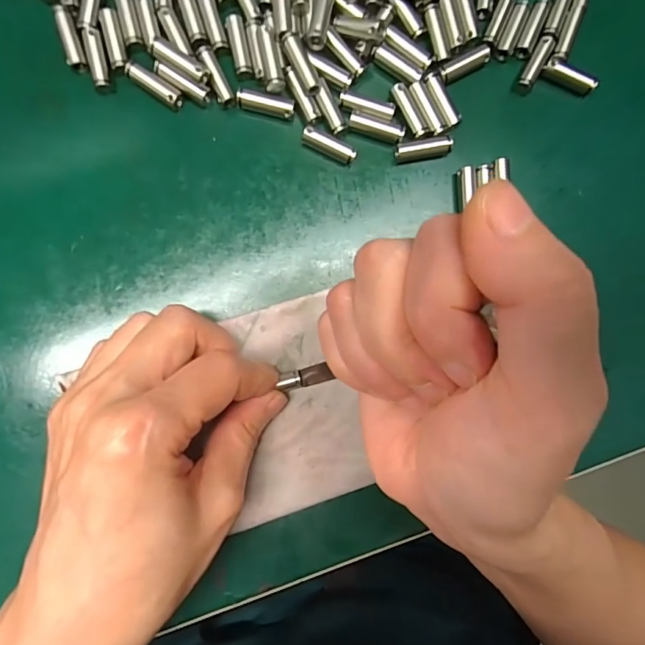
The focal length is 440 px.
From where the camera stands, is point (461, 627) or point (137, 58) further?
point (461, 627)

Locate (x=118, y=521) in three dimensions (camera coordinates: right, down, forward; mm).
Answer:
(-57, 56, 123)

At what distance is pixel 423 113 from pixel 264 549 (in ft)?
0.665

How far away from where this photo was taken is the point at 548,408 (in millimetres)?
89

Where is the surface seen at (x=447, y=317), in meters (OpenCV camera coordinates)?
(0.028, -0.001, 0.099)

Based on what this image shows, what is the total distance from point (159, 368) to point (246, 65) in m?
0.135

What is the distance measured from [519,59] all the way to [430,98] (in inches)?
1.89

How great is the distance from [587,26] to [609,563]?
23.7 centimetres

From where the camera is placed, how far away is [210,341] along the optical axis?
167 mm

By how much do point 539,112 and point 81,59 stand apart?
20.3 cm

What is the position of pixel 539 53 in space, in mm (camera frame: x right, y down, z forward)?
(97, -121, 197)

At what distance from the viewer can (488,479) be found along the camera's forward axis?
0.333 ft

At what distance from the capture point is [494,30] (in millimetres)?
196

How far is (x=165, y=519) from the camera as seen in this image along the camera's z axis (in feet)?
0.424

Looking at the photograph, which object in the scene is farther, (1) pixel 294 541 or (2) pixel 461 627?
(2) pixel 461 627

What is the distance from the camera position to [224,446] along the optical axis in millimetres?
161

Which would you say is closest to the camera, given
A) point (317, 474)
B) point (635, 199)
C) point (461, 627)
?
point (317, 474)

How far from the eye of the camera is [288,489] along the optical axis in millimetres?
188

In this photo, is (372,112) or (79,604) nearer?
(79,604)

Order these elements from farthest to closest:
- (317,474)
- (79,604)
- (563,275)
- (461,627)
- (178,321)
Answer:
(461,627) > (317,474) > (178,321) > (79,604) > (563,275)

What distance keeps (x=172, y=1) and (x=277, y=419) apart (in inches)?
7.26

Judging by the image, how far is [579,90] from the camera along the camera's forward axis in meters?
0.201

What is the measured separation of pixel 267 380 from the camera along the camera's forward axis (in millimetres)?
174
